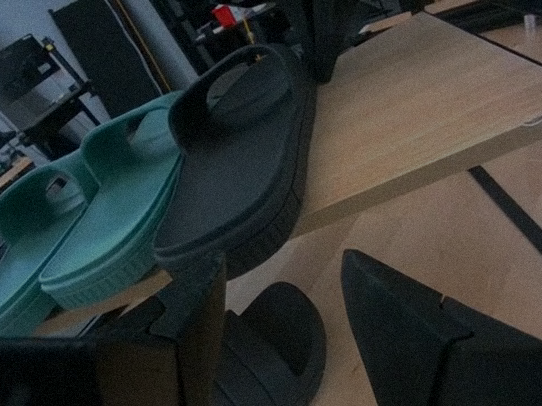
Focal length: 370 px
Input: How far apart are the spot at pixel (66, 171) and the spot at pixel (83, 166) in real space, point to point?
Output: 0.014 m.
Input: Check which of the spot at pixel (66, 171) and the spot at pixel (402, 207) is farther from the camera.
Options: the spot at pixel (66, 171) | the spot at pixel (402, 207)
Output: the spot at pixel (402, 207)
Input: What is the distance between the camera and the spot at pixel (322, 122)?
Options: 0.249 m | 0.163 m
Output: 0.249 m
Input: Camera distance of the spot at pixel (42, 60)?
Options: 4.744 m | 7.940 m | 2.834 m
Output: 2.834 m
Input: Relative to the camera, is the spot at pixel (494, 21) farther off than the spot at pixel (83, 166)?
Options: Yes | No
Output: Yes
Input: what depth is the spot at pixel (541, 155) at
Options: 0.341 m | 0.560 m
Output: 0.341 m
